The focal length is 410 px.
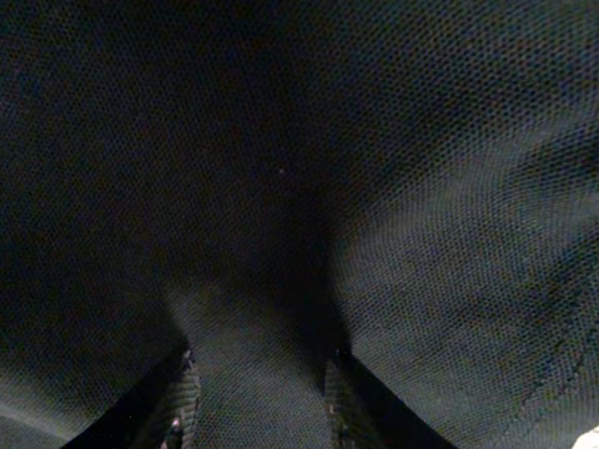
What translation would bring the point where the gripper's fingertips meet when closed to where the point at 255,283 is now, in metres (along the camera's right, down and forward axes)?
(0.000, -0.022, -0.006)

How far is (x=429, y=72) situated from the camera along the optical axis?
7.0cm

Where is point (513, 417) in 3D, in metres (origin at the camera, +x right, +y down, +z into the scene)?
(0.049, 0.044, 0.097)

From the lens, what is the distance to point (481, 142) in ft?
0.24

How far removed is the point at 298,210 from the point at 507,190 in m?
0.04

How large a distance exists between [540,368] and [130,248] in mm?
93

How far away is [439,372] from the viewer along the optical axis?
95 mm

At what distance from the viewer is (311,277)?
87 millimetres

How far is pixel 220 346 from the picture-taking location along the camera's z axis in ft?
0.31

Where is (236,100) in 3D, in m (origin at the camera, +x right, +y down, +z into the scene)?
(-0.012, -0.023, 0.073)

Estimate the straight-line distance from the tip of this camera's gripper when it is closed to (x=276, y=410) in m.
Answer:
0.01

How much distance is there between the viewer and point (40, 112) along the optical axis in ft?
0.24

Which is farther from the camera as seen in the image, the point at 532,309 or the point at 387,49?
the point at 532,309

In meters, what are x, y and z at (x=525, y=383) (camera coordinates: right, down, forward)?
(0.050, 0.035, 0.095)

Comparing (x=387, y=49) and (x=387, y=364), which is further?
(x=387, y=364)

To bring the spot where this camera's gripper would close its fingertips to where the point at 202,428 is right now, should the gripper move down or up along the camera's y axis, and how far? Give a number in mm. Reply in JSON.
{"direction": "down", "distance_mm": 19}

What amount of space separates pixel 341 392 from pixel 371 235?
0.03m

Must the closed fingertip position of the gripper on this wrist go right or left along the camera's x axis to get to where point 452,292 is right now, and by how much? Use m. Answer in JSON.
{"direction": "right", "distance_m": 0.041}

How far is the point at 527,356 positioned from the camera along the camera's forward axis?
0.305ft

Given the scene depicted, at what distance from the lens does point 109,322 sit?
0.304 ft

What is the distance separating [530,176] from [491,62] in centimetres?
2.3

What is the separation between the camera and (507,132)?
0.07 metres

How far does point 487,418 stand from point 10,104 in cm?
12.4
